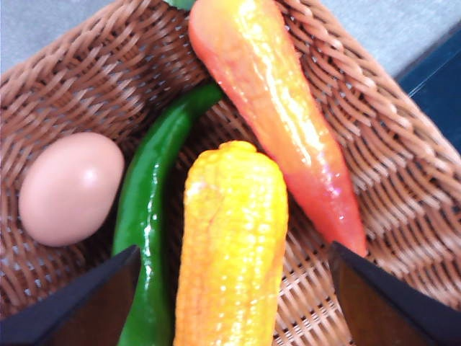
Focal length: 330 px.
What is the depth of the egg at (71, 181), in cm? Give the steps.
True size ≈ 5.9 cm
Edges: (46, 244), (92, 132)
Apparent size = √((92 - 46)² + (244 - 132)²) = 121 px
Distance = focal length · true size / apparent size = 330 · 5.9 / 121 = 16.1 cm
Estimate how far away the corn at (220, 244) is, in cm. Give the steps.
True size ≈ 4.4 cm
Edges: (183, 241), (283, 249)
Apparent size = √((283 - 183)² + (249 - 241)²) = 100 px
Distance = focal length · true size / apparent size = 330 · 4.4 / 100 = 14.5 cm
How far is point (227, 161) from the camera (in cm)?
13.8
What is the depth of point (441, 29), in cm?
20.1
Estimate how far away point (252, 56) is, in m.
0.139
